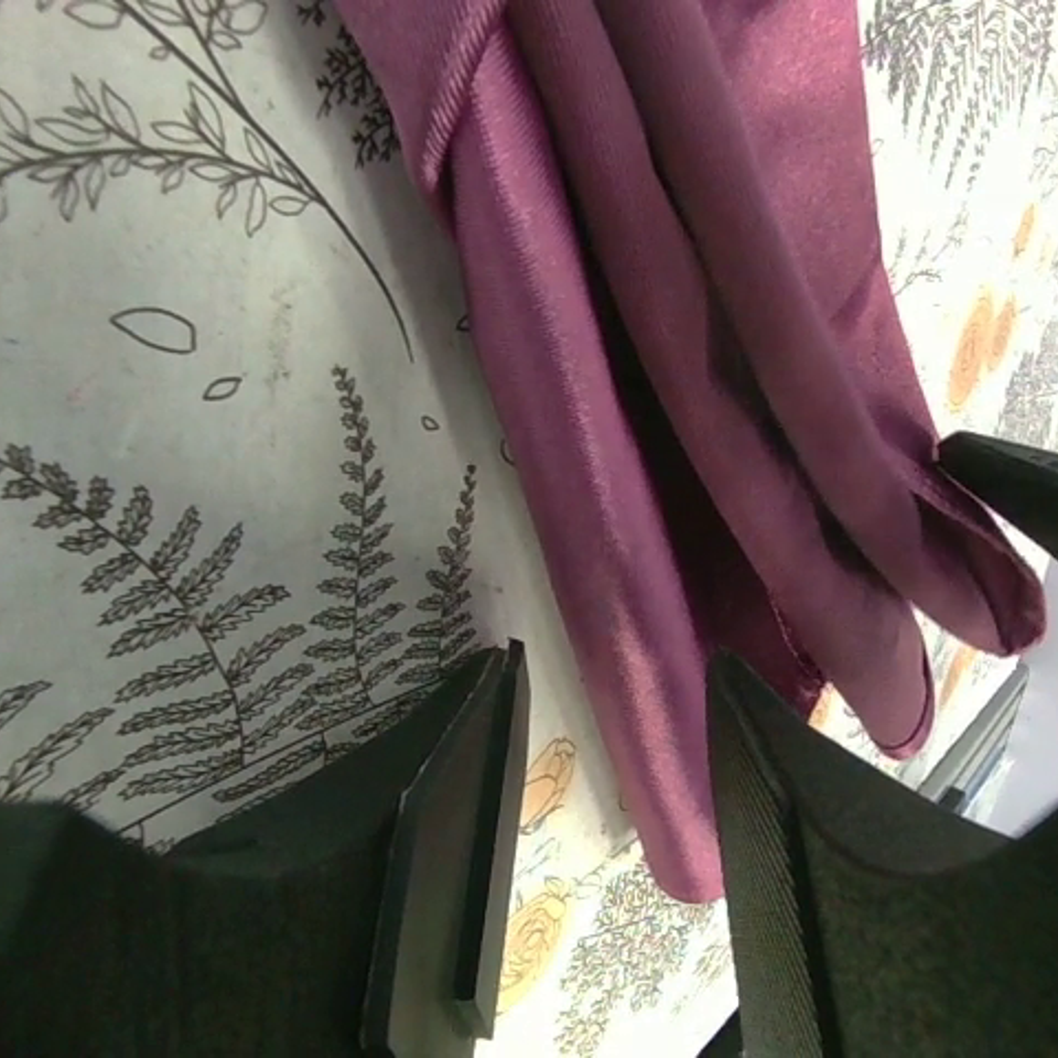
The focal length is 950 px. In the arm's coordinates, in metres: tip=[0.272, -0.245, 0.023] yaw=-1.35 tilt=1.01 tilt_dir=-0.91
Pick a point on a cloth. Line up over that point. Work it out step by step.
Cloth: at (638, 133)
Where the gripper would land: (598, 655)
Offset right in the picture ≈ 0.008 m
Offset up in the picture ≈ 0.076 m
Picture right, in the arm's axes = (cos(yaw), sin(yaw)) = (cos(-1.35), sin(-1.35)) = (0.219, -0.976)
Picture up, in the arm's axes = (-sin(yaw), cos(yaw)) = (0.976, 0.219)
Move = offset right * picture right + offset up * picture up = 0.008 * (0.219, -0.976) + 0.076 * (0.976, 0.219) = (0.076, 0.009) m
New position = tip + move = (0.272, -0.245) + (0.076, 0.009) = (0.348, -0.236) m
Length of the move = sqrt(0.076^2 + 0.009^2) = 0.077 m
Already lined up (within 0.02 m)? 0.077 >= 0.02, so no
